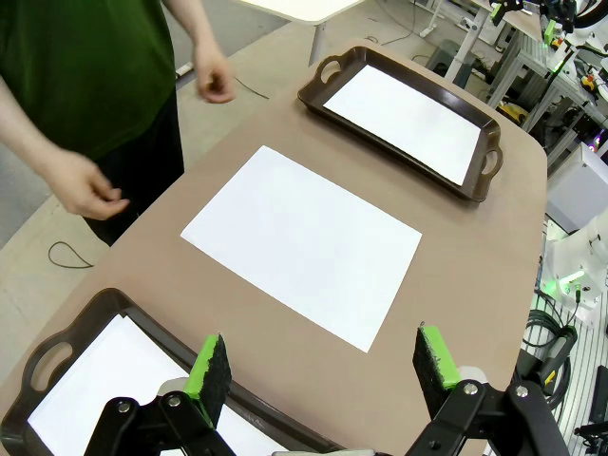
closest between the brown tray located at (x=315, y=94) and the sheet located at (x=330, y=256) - The sheet
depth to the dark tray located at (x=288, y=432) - 0.347 metres
